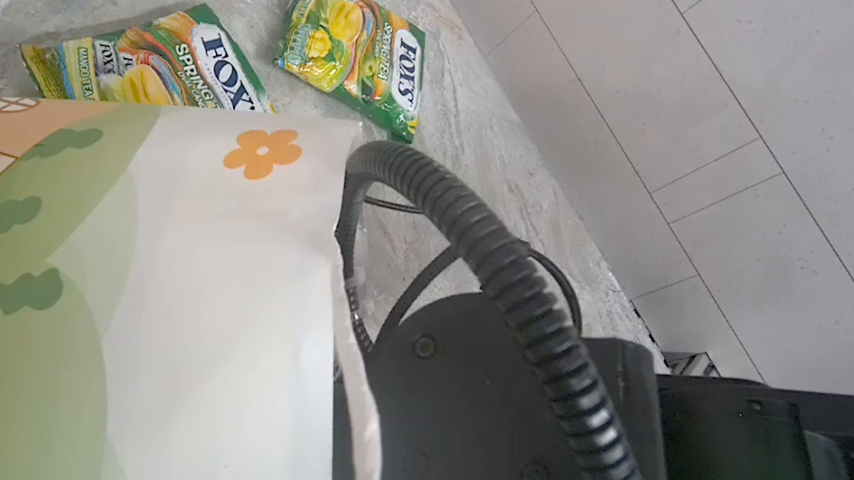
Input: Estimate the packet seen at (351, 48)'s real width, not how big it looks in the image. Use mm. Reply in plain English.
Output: Approximately 144 millimetres.
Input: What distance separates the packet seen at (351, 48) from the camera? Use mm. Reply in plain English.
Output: I'd estimate 563 millimetres.
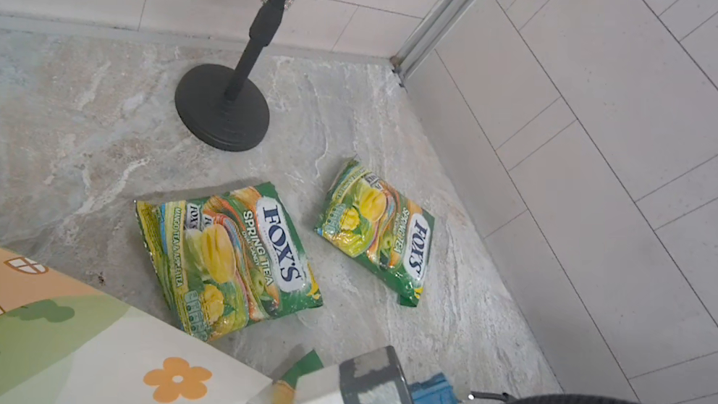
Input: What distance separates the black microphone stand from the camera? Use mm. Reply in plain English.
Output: I'd estimate 551 millimetres.
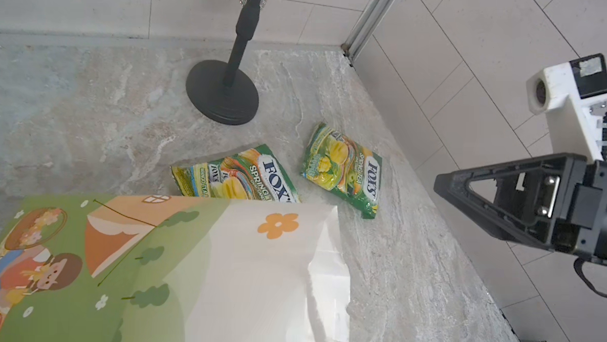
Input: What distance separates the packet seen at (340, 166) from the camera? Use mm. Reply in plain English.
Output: I'd estimate 586 millimetres.
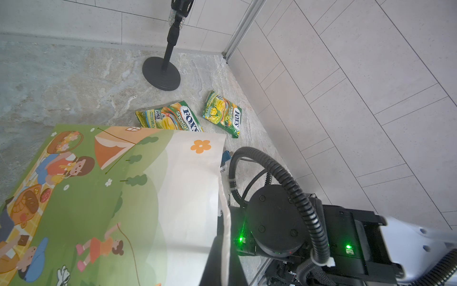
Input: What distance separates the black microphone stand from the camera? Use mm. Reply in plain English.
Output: I'd estimate 485 millimetres.
